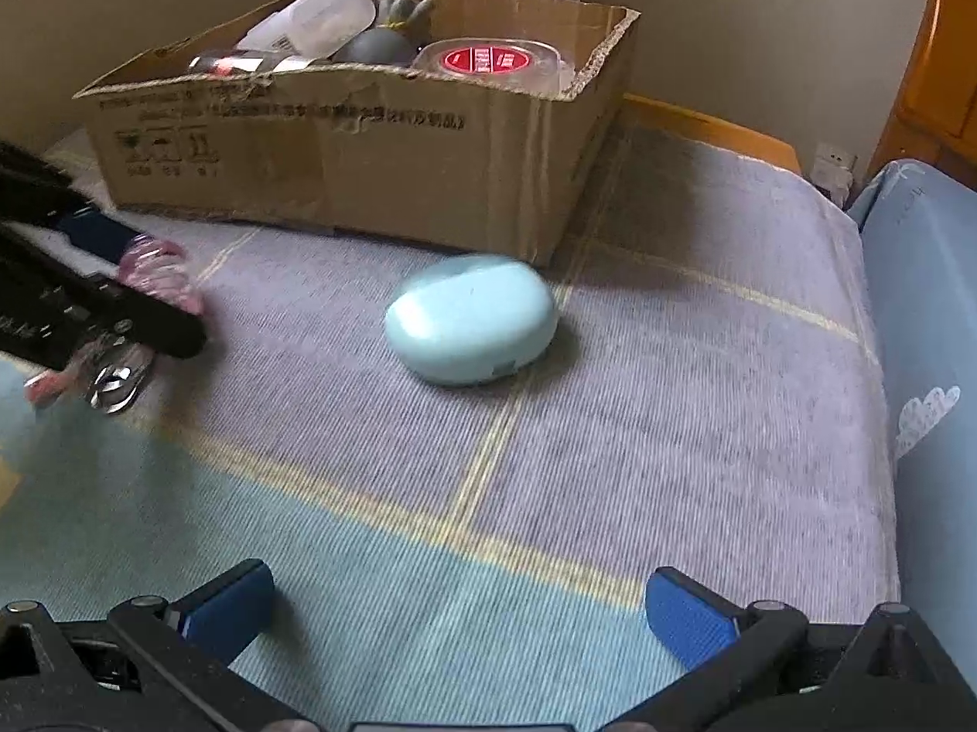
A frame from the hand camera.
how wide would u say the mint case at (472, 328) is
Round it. around 6 cm
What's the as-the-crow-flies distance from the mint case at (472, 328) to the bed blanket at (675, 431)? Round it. around 8 cm
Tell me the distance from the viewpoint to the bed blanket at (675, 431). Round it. around 18 cm
